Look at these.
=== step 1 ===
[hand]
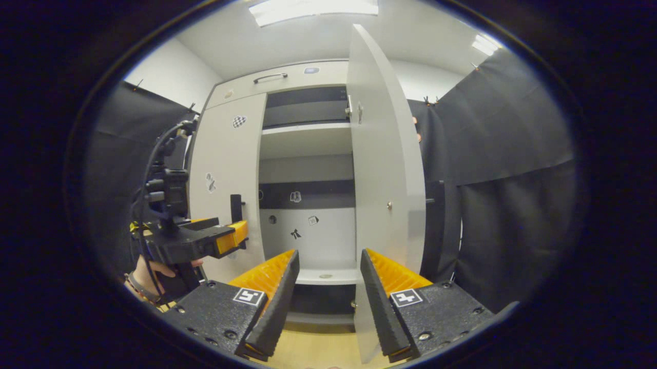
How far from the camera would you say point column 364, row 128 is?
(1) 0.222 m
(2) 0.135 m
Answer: 1
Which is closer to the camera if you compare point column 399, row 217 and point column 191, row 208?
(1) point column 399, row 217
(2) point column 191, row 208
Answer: 1
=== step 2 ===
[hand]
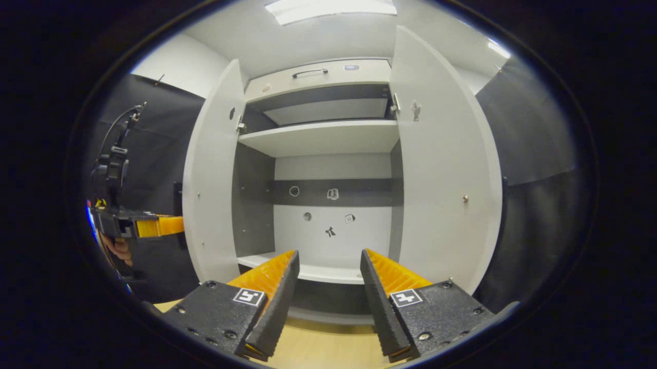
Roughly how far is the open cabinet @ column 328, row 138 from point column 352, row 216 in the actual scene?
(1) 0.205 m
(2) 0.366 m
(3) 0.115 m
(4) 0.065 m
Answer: 2
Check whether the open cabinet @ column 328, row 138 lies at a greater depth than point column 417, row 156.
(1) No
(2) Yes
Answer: 2
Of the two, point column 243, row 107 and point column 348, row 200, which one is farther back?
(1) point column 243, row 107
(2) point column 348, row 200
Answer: 2
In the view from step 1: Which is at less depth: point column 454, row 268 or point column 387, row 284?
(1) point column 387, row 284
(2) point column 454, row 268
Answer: 1
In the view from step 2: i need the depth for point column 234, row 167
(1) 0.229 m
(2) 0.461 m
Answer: 2
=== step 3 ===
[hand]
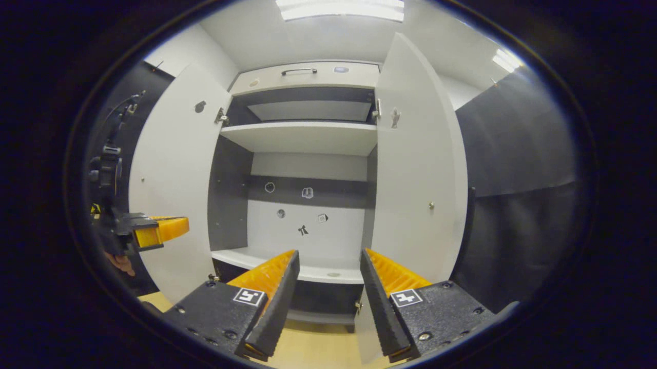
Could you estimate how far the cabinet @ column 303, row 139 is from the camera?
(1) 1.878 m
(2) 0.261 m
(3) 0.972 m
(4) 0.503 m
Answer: 4
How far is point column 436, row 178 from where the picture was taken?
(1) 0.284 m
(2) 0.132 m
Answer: 2
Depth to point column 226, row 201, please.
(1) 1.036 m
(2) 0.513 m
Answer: 2
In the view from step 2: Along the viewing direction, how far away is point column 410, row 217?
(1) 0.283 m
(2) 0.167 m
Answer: 1
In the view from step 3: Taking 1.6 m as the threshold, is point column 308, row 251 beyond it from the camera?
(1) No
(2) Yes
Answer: 1
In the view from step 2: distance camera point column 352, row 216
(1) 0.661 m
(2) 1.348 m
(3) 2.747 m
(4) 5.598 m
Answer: 1
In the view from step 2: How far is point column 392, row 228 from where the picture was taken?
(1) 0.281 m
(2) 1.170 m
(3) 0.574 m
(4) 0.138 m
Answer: 3
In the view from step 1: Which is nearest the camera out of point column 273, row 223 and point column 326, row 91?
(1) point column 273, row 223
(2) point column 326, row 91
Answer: 2
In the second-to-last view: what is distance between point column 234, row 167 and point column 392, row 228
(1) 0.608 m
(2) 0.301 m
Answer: 1
